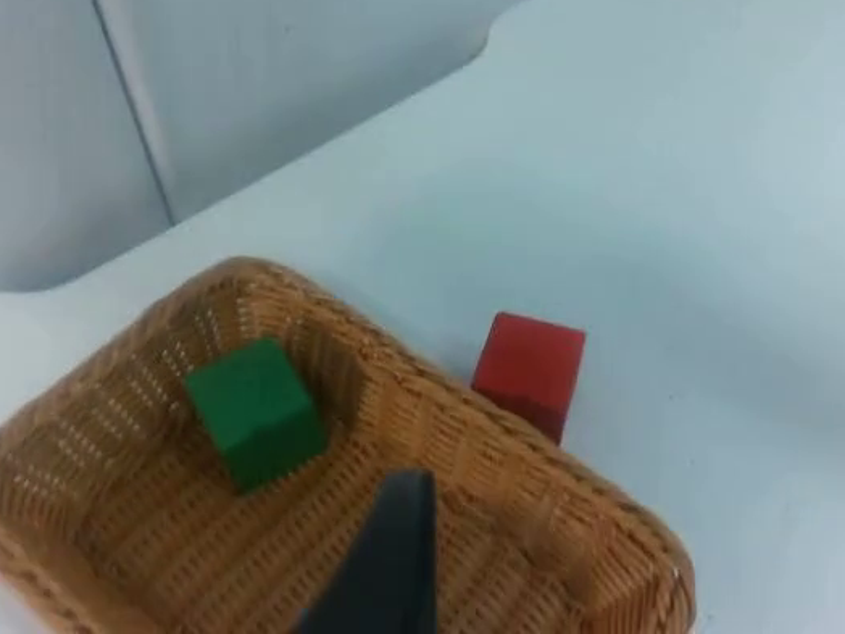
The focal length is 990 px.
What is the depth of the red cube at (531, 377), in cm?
48.5
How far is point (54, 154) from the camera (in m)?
0.575
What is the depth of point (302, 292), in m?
0.512
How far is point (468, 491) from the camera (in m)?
0.484
